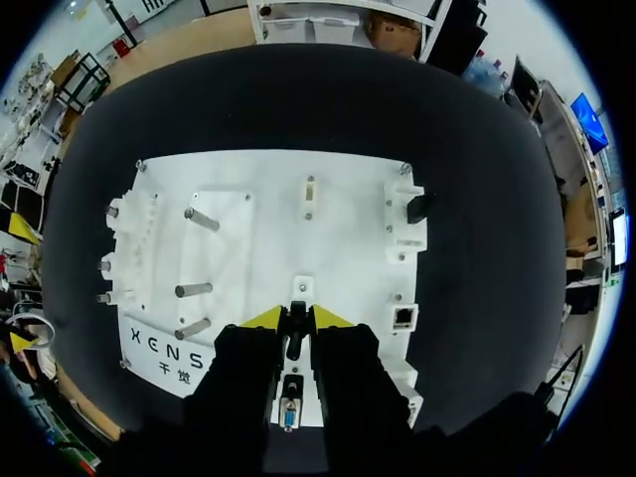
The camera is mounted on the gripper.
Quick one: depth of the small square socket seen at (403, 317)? Looks like 5.4 in.
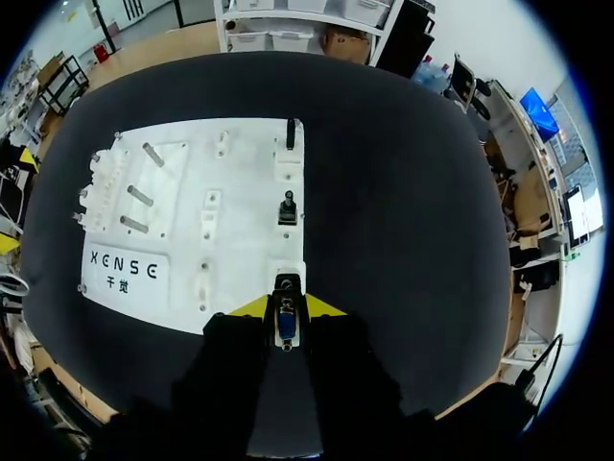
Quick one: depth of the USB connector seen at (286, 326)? Looks like 3.9 in.
